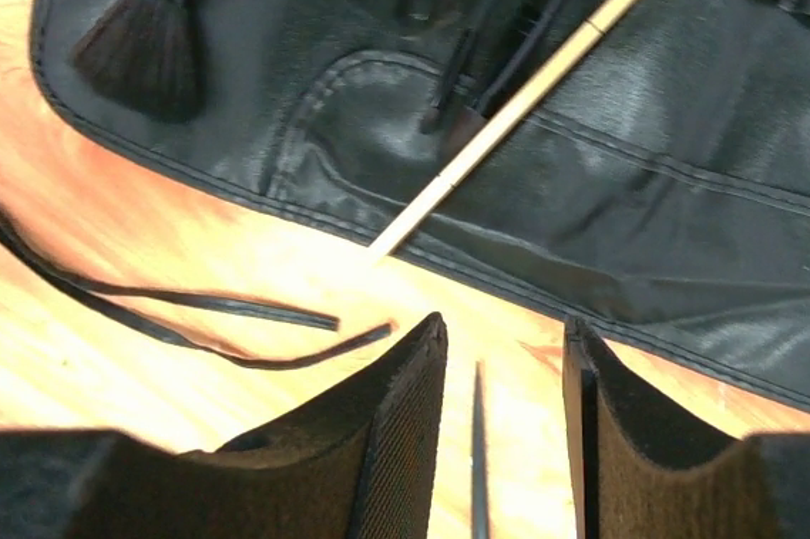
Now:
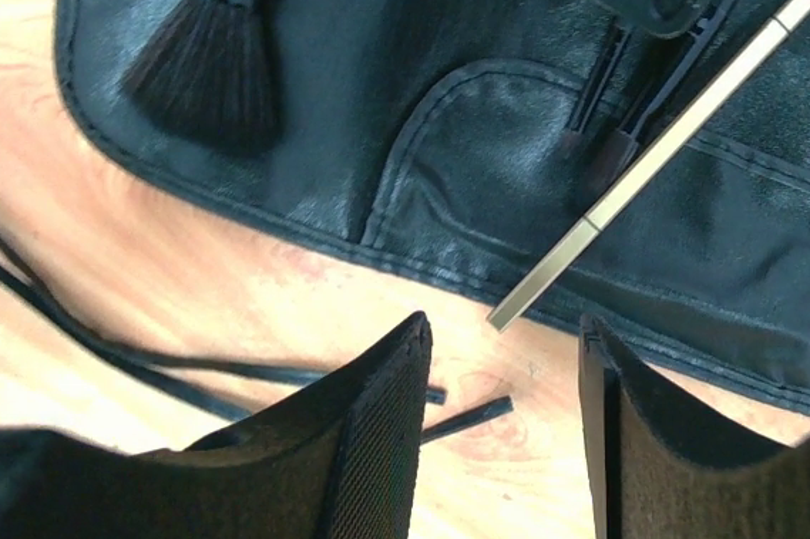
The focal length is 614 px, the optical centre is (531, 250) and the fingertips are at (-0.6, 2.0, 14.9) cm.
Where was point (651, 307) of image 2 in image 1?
[499, 251]
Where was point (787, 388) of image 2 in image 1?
[617, 324]
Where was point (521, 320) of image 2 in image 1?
[391, 259]
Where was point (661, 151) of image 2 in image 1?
[498, 125]
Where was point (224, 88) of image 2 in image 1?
[146, 62]
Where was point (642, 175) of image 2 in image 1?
[485, 143]
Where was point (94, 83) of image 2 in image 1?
[56, 59]
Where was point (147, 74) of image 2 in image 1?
[84, 48]
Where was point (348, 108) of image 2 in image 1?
[255, 86]
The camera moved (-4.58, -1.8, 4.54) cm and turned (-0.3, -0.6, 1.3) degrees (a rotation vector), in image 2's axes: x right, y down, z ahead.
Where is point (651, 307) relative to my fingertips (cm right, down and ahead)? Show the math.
Match in image 1: (499, 251)
Lens distortion: small
With the camera's turn undone = (499, 251) rotated by (0.3, 0.6, -1.3) degrees = (505, 248)
Disparity in x = 505 - 651 = -146 px
Pixels from centre = 505 - 531 = -26 px
Depth = (focal length · move right - pixels from centre · move ahead) / disparity = (614 · (-4.58) - (-26) · 4.54) / (-146) = (-2812.12 - (-118.04)) / (-146) = -2694.08 / (-146) = 18.5 cm
Right of the camera = (x - centre x) · depth / focal length = (651 - 531) · 18.5 / 614 = 3.6 cm
Down from the camera = (y - centre y) · depth / focal length = (307 - 250) · 18.5 / 614 = 1.7 cm
From the fingertips = (right, down, depth) - fingertips = (3.6, 1.7, 18.5) - (-0.6, 2.0, 14.9) = (4.2, -0.3, 3.6) cm
Between the fingers? no
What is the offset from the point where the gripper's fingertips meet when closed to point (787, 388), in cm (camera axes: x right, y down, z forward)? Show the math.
Match in image 1: (617, 324)
Lens distortion: small
With the camera's turn undone = (617, 324) rotated by (0.3, 0.6, -1.3) degrees = (625, 319)
Disparity in x = 625 - 787 = -162 px
Pixels from centre = 625 - 531 = 94 px
Depth = (focal length · move right - pixels from centre · move ahead) / disparity = (614 · (-4.58) - 94 · 4.54) / (-162) = (-2812.12 - 426.76) / (-162) = -3238.88 / (-162) = 20.0 cm
Right of the camera = (x - centre x) · depth / focal length = (787 - 531) · 20.0 / 614 = 8.3 cm
Down from the camera = (y - centre y) · depth / focal length = (388 - 250) · 20.0 / 614 = 4.5 cm
From the fingertips = (right, down, depth) - fingertips = (8.3, 4.5, 20.0) - (-0.6, 2.0, 14.9) = (8.9, 2.5, 5.1) cm
Between the fingers? no
